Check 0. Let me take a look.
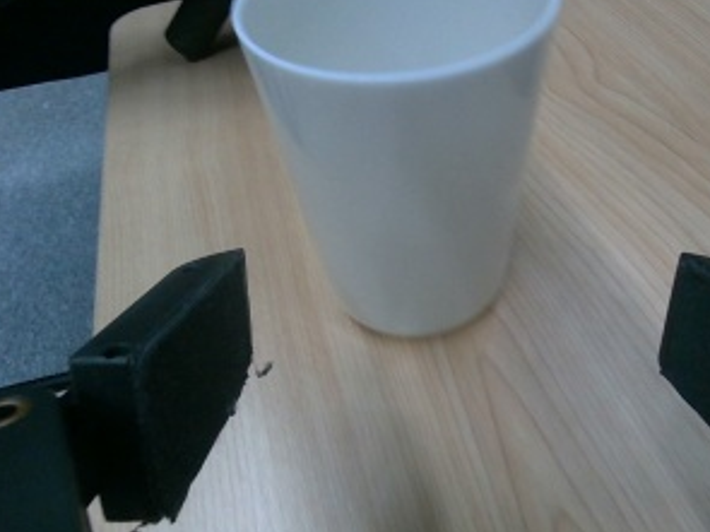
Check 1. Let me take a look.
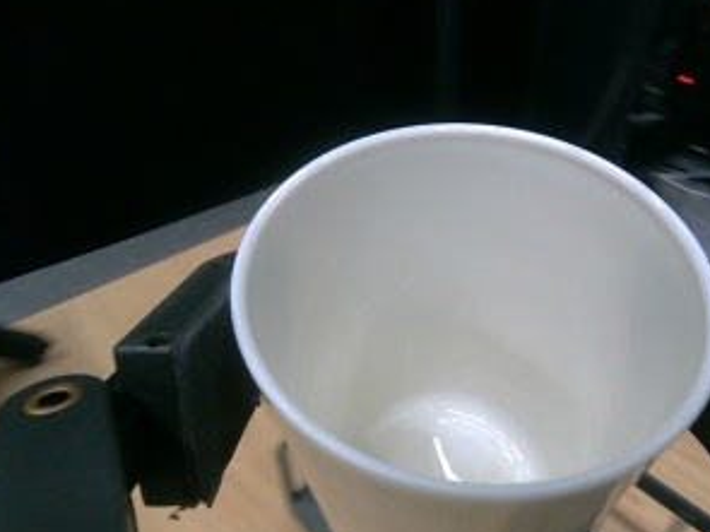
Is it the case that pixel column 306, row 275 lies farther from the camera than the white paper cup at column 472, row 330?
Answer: Nope.
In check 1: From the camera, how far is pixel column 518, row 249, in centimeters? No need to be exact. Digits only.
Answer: 11
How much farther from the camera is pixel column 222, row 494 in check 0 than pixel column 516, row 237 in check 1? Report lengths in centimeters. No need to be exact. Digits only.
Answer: 4
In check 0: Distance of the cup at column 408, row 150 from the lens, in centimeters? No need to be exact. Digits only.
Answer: 11
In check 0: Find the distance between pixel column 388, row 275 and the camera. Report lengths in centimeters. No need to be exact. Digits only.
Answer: 15
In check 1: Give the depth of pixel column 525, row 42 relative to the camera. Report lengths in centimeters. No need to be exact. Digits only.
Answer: 140
